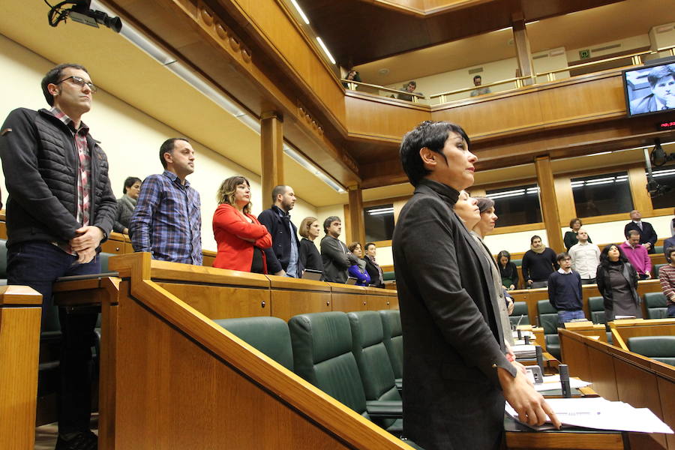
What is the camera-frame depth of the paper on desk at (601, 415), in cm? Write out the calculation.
Opposite edges: (545, 400), (674, 433)
Physical size across the view: about 22.2 cm
Size in the image = sqrt((674 - 545)^2 + (433 - 400)^2) = 133 px
Focal length: about 460 px
Depth = focal length * physical size / size in the image = 460 * 22.2 / 133 = 76.8 cm
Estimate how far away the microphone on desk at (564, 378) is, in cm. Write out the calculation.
Opposite edges: (562, 363), (567, 398)
Physical size across the view: about 7.3 cm
Size in the image = sqrt((567 - 562)^2 + (398 - 363)^2) = 35 px
Depth = focal length * physical size / size in the image = 460 * 7.3 / 35 = 95.9 cm
